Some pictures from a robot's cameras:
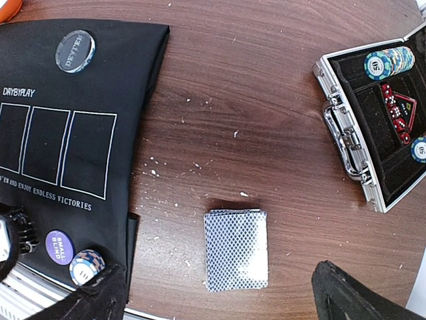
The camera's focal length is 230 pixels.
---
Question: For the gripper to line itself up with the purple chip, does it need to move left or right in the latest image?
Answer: Left.

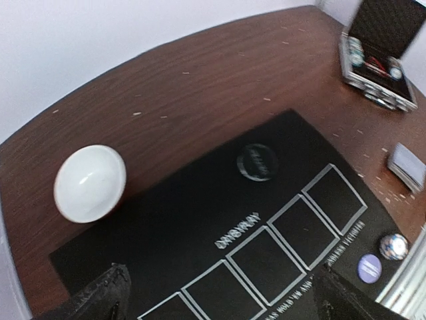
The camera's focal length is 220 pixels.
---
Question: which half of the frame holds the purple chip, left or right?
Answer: Right.

